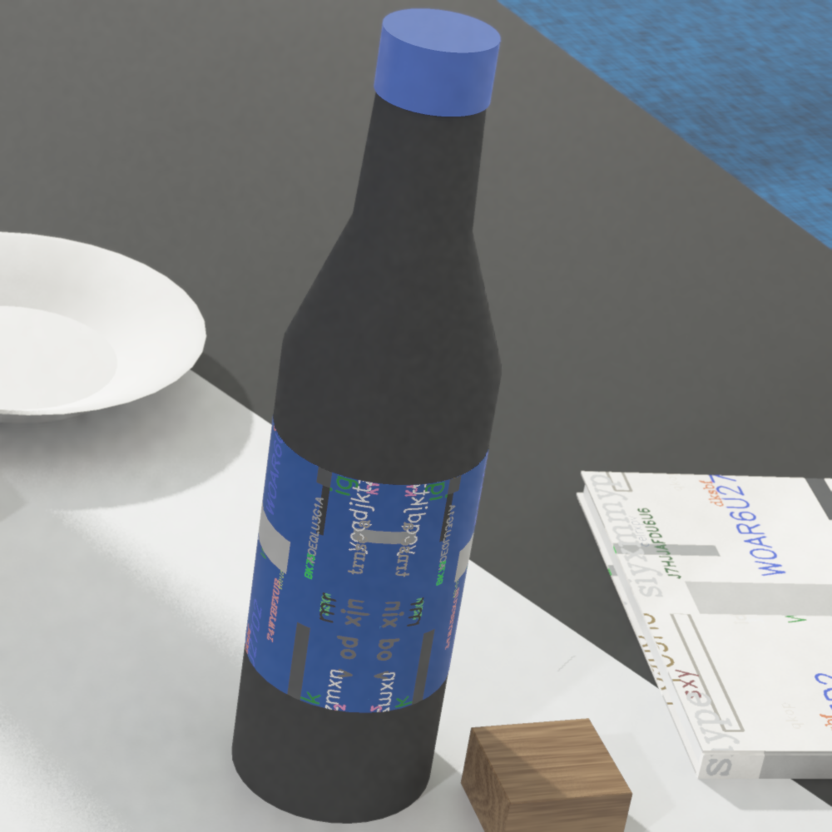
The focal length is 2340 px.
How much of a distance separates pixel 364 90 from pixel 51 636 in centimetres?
50.5

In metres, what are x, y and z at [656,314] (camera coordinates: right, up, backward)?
(0.102, 0.043, -0.996)

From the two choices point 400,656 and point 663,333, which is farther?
point 663,333

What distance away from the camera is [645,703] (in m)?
0.747

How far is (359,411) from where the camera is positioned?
0.609 m

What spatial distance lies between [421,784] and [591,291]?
36.6cm

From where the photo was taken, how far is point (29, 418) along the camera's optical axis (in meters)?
0.838

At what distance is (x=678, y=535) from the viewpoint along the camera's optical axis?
82.1 cm

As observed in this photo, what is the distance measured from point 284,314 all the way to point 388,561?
1.086 feet

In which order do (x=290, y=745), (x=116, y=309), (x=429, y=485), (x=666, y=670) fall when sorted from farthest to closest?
(x=116, y=309), (x=666, y=670), (x=290, y=745), (x=429, y=485)

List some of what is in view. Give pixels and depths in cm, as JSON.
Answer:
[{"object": "block", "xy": [544, 779], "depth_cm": 67.1}]

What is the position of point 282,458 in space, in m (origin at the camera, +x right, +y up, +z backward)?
(-0.036, -0.011, -0.632)

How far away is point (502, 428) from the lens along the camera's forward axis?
0.891 m

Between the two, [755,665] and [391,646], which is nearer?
[391,646]

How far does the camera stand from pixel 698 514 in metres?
0.835

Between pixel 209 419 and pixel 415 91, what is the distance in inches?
12.03

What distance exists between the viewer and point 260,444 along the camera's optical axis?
85.5cm

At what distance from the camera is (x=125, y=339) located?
35.28 inches
